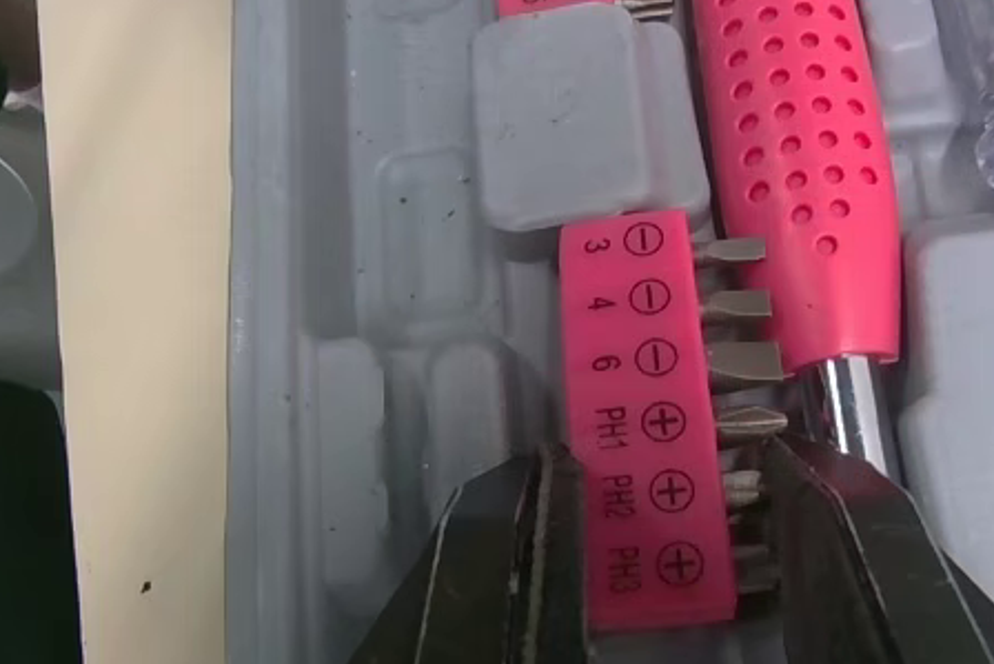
For a two-finger grasp, how wide is the pink bit strip? I need it in inches. Leave out the unit.
0.6
Estimate the actual length of the pink bit strip. I need it in inches. Leave out the unit.
1.9
Compute the depth of the pink bit strip in camera coordinates. I need it in inches. Leave out the unit.
3.9
